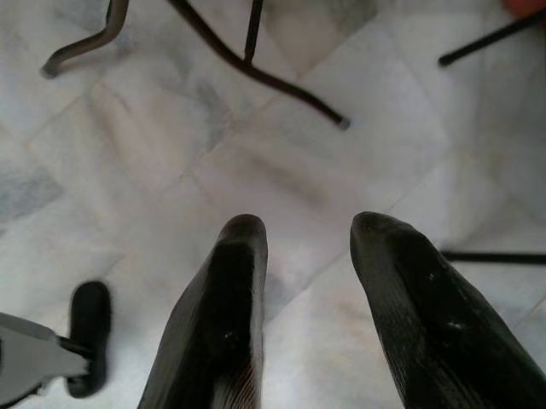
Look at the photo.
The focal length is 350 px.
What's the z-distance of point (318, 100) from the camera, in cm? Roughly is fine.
Point (318, 100) sits about 64 centimetres away.

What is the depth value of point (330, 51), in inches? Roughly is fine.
Maybe 29 inches.

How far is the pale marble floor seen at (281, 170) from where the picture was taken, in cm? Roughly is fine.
Depth: 69 centimetres.

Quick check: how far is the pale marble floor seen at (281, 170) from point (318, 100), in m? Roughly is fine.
That's roughly 0.15 metres.

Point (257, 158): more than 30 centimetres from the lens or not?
Yep

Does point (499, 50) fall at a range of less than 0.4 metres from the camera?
Nope

